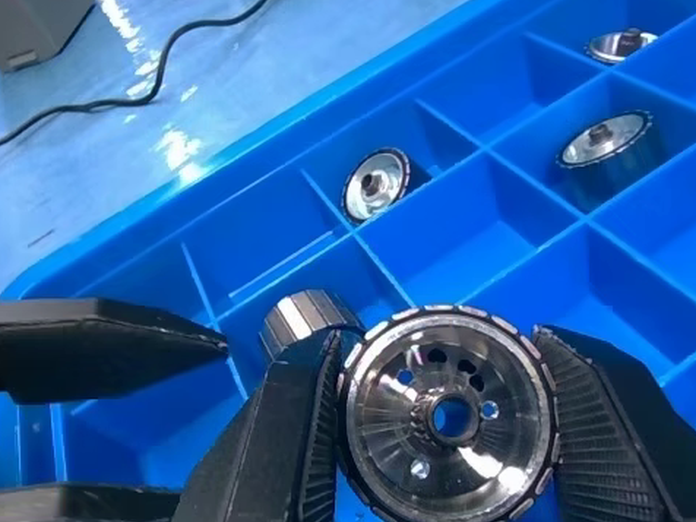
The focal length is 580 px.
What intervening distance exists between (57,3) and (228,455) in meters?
0.592

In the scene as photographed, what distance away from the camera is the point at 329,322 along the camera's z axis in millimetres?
170

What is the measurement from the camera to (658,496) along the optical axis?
5.8 centimetres

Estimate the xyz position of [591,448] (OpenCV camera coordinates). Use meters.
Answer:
(0.032, 0.025, 0.074)

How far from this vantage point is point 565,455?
0.274 ft

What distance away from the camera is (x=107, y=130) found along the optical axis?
40.6 centimetres

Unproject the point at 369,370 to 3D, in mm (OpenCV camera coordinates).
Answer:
(3, 18, 92)

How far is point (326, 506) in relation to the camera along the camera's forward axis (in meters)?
0.073

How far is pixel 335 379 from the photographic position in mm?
90

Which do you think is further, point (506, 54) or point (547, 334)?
point (506, 54)

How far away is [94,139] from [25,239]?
87 millimetres

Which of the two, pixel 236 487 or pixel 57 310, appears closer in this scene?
pixel 236 487

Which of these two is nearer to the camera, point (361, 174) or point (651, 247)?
point (651, 247)

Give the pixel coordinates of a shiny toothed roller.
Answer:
[448,420]

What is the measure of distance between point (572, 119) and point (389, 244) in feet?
0.260

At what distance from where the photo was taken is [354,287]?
0.193 meters

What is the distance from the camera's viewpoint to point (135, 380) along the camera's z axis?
0.441 ft

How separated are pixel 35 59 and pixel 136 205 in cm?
43.0
